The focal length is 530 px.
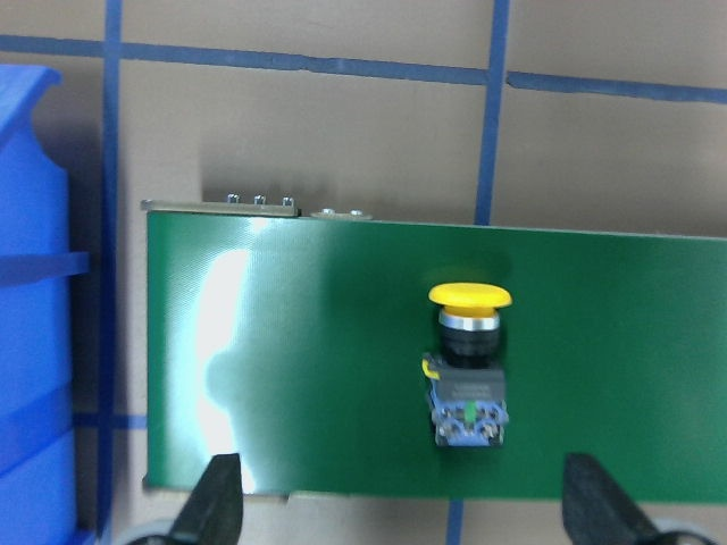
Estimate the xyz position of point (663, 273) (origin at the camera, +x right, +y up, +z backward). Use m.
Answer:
(0.162, -0.001, -0.287)

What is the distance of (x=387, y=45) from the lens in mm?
363

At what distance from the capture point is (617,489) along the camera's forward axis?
0.124 m

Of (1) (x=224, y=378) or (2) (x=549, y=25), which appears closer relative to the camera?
(1) (x=224, y=378)

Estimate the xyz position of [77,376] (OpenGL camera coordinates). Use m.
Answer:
(-0.197, -0.071, -0.355)

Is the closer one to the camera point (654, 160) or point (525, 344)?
point (525, 344)

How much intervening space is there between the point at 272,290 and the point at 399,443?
11.0cm

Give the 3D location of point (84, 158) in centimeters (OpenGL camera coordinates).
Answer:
(-19.4, 7.7, -35.8)

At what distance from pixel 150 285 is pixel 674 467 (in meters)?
0.308

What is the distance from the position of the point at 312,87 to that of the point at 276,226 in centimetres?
13.3

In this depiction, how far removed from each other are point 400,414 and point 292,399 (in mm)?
60

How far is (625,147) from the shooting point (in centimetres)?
37.4

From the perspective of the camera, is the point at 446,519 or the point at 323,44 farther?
the point at 446,519

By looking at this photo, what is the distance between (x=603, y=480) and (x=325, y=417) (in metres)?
0.183

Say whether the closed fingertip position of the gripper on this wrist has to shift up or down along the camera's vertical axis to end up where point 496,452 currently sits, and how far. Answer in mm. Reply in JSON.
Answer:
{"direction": "down", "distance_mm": 43}

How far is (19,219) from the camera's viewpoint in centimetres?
29.7

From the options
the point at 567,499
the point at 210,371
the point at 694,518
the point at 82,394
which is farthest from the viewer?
the point at 694,518

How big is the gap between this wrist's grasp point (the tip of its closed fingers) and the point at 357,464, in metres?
0.141

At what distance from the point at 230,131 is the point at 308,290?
0.150 meters

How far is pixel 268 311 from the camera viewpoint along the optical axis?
0.933ft

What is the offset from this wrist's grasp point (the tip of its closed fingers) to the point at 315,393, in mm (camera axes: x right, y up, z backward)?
(-41, -8, -128)

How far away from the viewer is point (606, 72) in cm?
36.9

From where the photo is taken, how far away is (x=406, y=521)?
40.9 centimetres

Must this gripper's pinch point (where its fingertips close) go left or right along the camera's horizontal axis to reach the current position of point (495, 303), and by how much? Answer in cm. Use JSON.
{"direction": "right", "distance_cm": 5.4}

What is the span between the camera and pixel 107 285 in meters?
0.358

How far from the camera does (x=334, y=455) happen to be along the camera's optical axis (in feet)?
0.955

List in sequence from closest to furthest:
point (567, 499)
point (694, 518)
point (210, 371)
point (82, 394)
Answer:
point (567, 499), point (210, 371), point (82, 394), point (694, 518)
